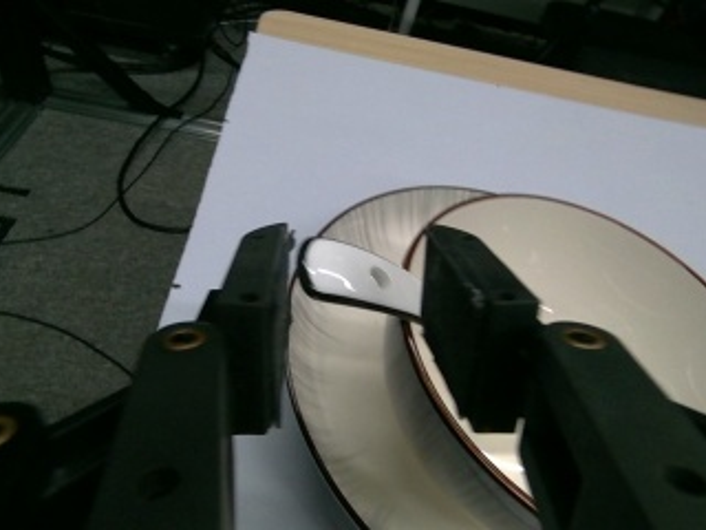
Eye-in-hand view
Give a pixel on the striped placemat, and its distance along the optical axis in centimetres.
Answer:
This image doesn't seem to have a striped placemat in it.
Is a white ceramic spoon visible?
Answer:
yes
